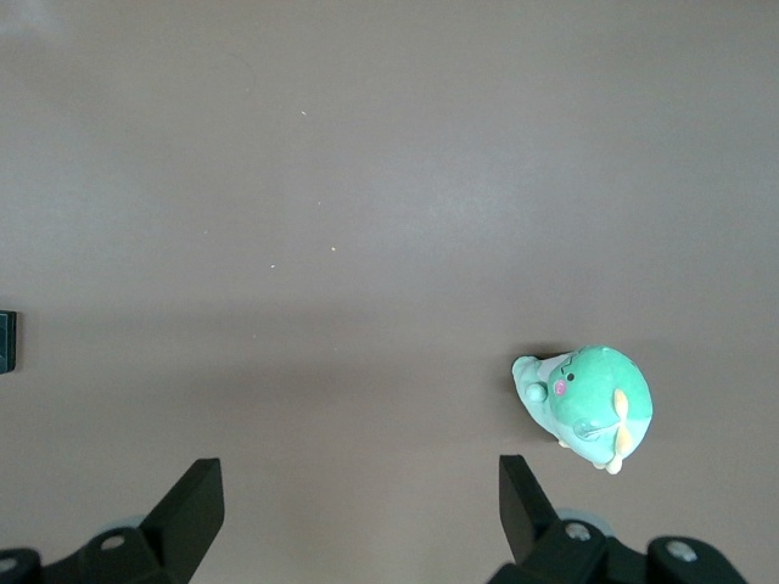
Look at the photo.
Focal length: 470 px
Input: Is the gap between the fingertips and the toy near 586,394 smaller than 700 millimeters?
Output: Yes.
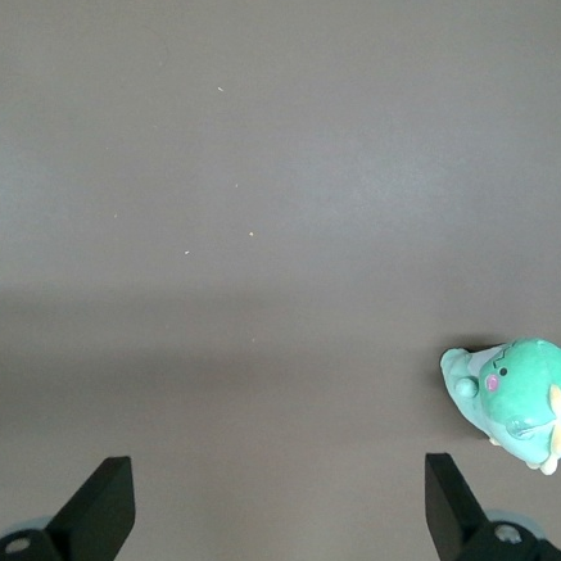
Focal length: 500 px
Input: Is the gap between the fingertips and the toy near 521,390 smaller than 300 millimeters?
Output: No.
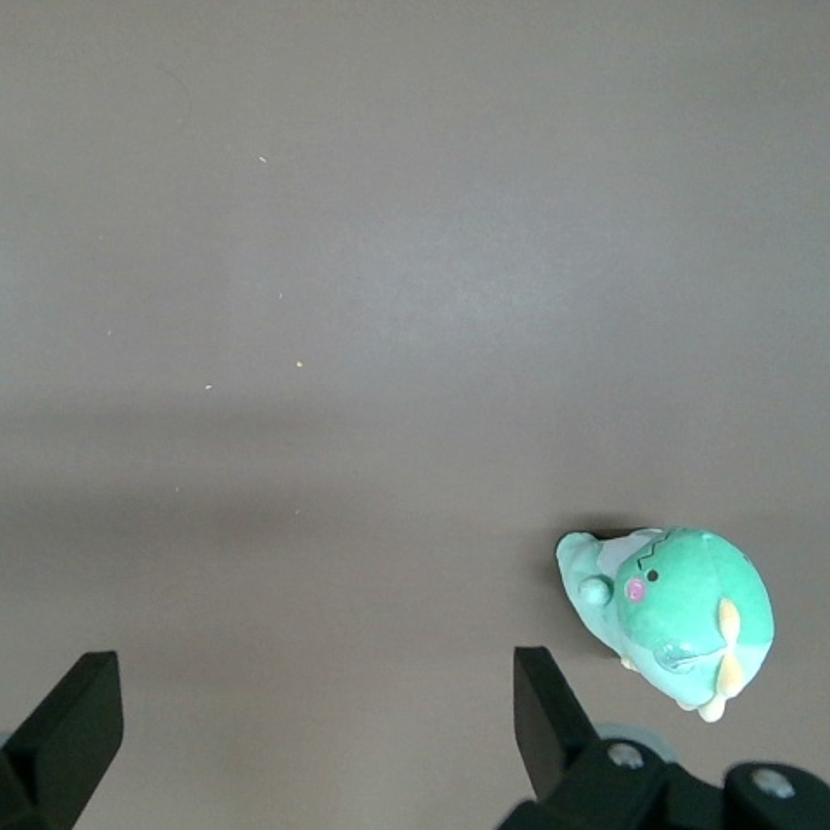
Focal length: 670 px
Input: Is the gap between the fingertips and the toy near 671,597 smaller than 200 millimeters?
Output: No.
